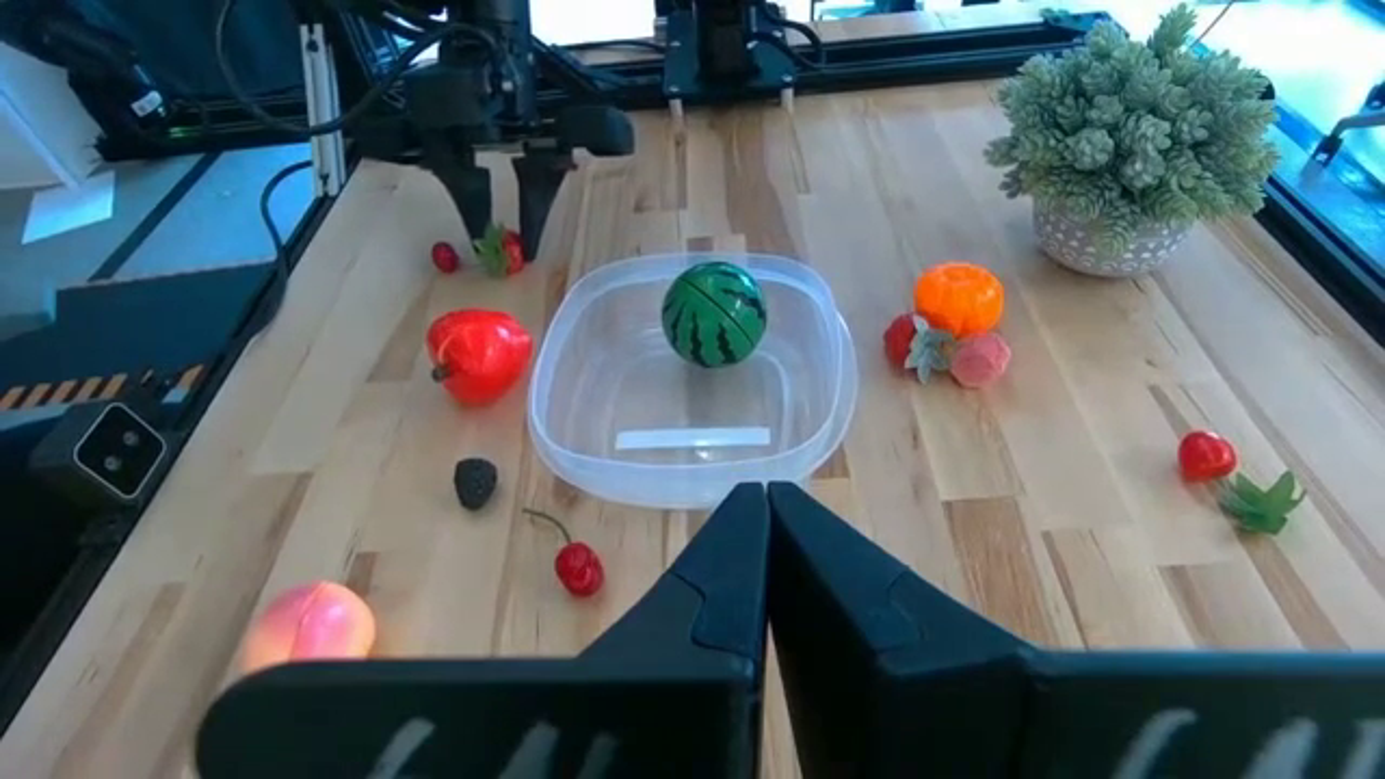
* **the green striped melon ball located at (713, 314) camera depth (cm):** 39.5
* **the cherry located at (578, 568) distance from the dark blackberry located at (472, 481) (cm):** 8.5
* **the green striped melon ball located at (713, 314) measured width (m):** 0.059
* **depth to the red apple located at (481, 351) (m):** 0.417
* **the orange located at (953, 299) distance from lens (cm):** 41.8
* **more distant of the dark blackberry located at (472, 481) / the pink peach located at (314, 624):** dark blackberry
